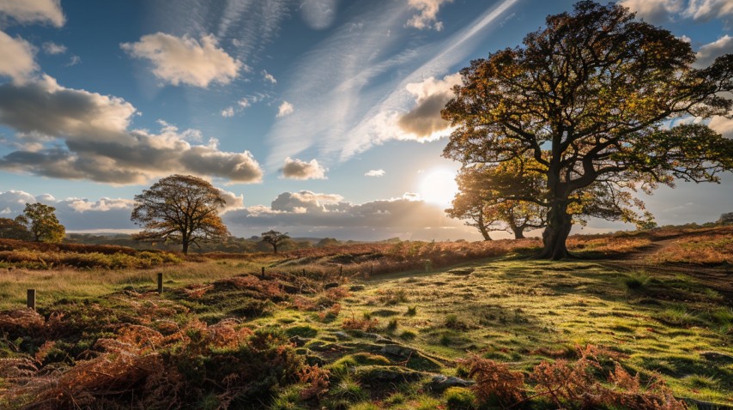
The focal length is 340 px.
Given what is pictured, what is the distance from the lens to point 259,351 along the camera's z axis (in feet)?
25.1

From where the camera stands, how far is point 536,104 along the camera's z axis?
79.5 feet

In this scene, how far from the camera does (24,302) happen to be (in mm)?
12582

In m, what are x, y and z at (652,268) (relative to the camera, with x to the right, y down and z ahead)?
(15.88, 3.62, 19.12)

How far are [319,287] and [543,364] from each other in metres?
16.3

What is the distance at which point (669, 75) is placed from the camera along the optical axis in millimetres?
22218

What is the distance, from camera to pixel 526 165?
27.9m

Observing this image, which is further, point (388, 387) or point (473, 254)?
point (473, 254)

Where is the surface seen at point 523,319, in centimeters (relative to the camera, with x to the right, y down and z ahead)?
(538, 399, 1165)

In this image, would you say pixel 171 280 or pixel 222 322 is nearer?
pixel 222 322

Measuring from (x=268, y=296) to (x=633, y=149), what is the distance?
24291mm

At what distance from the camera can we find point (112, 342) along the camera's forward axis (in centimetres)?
805

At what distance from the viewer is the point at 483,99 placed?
2488cm

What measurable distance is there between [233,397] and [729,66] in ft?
96.1

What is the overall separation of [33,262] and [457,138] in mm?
33523

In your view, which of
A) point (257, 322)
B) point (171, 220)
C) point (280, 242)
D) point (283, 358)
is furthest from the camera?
point (280, 242)

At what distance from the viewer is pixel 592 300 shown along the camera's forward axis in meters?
13.8

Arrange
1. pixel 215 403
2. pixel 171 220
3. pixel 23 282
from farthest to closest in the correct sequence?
1. pixel 171 220
2. pixel 23 282
3. pixel 215 403

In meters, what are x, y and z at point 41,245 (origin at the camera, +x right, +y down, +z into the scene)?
(-32.72, 4.17, 32.48)

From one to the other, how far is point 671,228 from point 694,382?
71.8 m

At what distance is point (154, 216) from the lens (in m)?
44.6

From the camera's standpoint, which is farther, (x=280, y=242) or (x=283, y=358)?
(x=280, y=242)

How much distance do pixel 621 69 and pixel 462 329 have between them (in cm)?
2226
